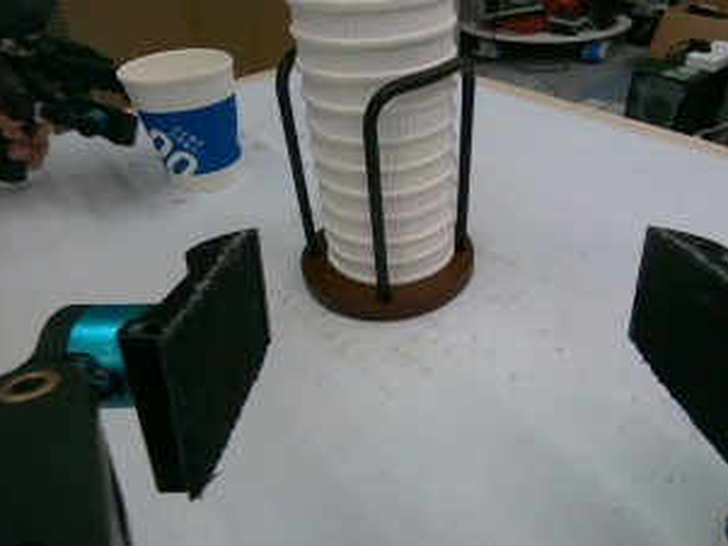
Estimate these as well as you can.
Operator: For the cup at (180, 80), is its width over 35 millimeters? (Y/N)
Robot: Y.
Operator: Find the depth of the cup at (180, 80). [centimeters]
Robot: About 36.1 centimeters.
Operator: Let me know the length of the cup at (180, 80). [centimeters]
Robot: About 11.1 centimeters.
